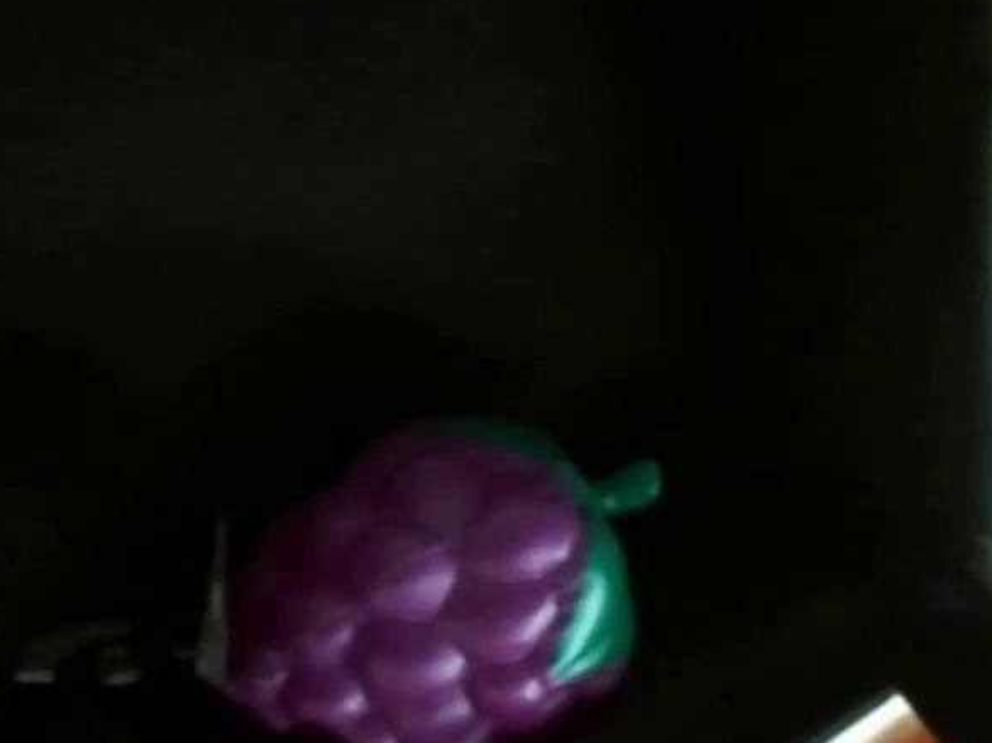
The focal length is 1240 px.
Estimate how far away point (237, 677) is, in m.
0.170
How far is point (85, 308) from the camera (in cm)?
17.4
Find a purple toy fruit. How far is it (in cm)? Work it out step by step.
Position in the image: (432, 605)
Edge pixels: (253, 561), (631, 631)
Size in pixels = sqrt((631 - 253)^2 + (631 - 561)^2) = 384 px
True size ≈ 5.6 cm
Distance = focal length * true size / size in pixels = 1240 * 5.6 / 384 = 18.1 cm
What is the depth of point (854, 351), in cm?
19.2
